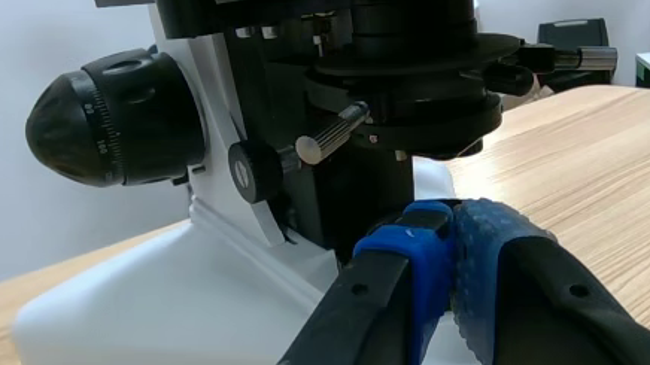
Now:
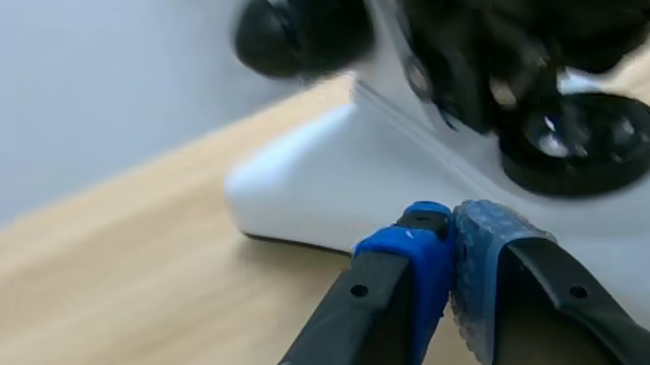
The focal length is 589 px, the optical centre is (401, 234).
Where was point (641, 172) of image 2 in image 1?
hidden
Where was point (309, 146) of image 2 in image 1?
[127, 269]
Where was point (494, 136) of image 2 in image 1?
[332, 248]
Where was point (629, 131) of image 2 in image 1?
hidden
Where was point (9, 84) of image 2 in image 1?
out of view
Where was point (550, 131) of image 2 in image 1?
hidden
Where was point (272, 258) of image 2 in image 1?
out of view
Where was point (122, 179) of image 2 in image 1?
out of view
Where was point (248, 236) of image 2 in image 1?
out of view
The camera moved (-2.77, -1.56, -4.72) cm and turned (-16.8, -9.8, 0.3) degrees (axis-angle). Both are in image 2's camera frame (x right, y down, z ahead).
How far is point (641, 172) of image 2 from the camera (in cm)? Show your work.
Same point in image 1: hidden, so can't triangulate
Depth ≈ 22.1 cm
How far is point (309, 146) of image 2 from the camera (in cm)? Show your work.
Same point in image 1: (127, 269)
Lens distortion: small
With the camera's turn undone = (127, 269) rotated by (16.8, 9.8, -0.3) degrees = (237, 98)
Parallax in x = 237 - 309 = -72 px
Pixels from centre = 237 - 401 = -164 px
Depth = (focal length × move right - pixels from centre × move ahead) / parallax = (589 × (-2.77) - (-164) × (-4.72)) / (-72) = (-1631.53 - 774.08) / (-72) = -2405.61 / (-72) = 33.4 cm
